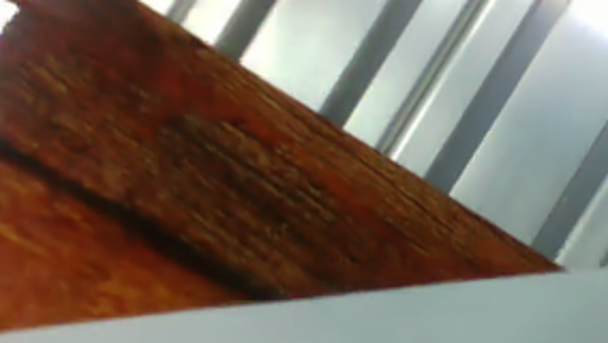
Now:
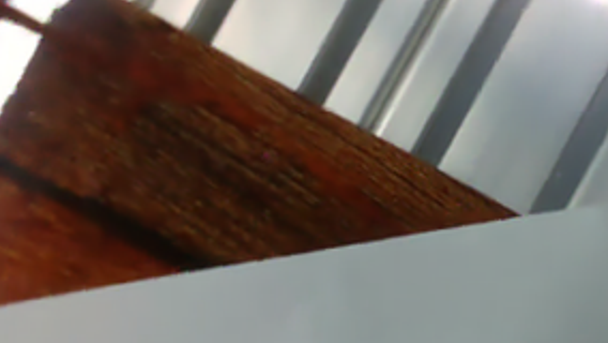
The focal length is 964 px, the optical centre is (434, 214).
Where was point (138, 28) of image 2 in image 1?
[169, 42]
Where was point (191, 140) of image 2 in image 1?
[215, 151]
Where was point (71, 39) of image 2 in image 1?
[104, 48]
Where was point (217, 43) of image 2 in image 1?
[244, 62]
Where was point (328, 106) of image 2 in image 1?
[348, 128]
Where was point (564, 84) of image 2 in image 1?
[574, 121]
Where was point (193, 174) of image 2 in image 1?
[215, 184]
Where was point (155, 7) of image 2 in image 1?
[186, 23]
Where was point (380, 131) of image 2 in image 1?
[395, 155]
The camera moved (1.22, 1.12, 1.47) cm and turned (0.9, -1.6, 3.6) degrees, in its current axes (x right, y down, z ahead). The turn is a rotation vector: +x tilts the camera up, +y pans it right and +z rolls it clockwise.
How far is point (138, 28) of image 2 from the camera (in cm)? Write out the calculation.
Match in image 1: (169, 42)
Lens distortion: small
Corrected for the turn = (169, 42) rotated by (-0.9, 1.6, -3.6) degrees = (189, 75)
Shift in x = 189 - 138 = 51 px
Pixels from centre = 189 - 434 = -245 px
Depth = (focal length * move right - pixels from centre * move ahead) / shift = (964 * 1.22 - (-245) * 1.47) / 51 = (1176.08 - (-360.15)) / 51 = 1536.23 / 51 = 30.1 cm
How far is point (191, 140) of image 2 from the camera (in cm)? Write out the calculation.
Match in image 1: (215, 151)
Lens distortion: small
Corrected for the turn = (215, 151) rotated by (-0.9, 1.6, -3.6) degrees = (240, 179)
Shift in x = 240 - 191 = 49 px
Pixels from centre = 240 - 434 = -194 px
Depth = (focal length * move right - pixels from centre * move ahead) / shift = (964 * 1.22 - (-194) * 1.47) / 49 = (1176.08 - (-285.18)) / 49 = 1461.26 / 49 = 29.8 cm
